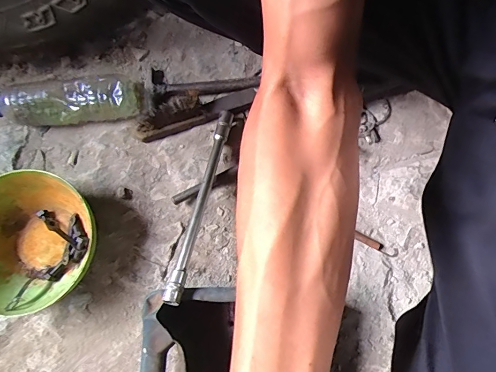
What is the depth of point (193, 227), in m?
0.492
